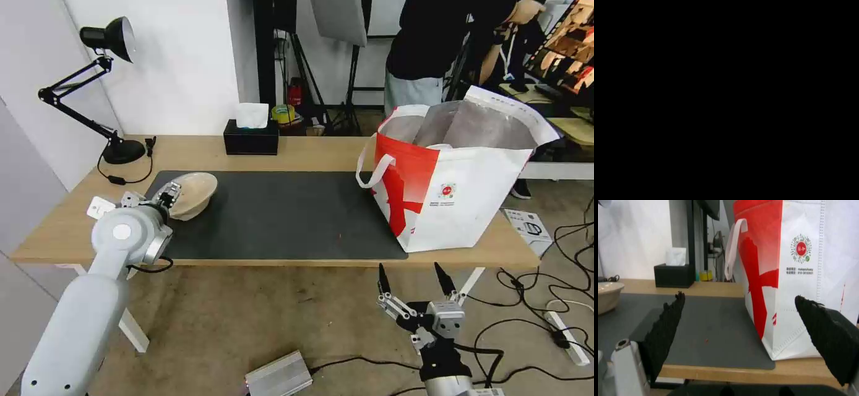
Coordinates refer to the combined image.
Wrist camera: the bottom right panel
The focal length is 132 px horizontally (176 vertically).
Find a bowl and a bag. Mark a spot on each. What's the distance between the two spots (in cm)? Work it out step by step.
Bowl: at (608, 294), depth: about 46.8 cm
Bag: at (801, 281), depth: about 28.6 cm
Offset across the image: about 59.3 cm
Depth offset = 46.8 - 28.6 = 18.2 cm
Straight-line distance = sqrt(offset across the image^2 + depth offset^2) = sqrt(59.3^2 + 18.2^2) = 62.0 cm
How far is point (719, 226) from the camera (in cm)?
277.4
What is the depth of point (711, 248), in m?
2.288
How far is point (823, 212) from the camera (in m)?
0.274
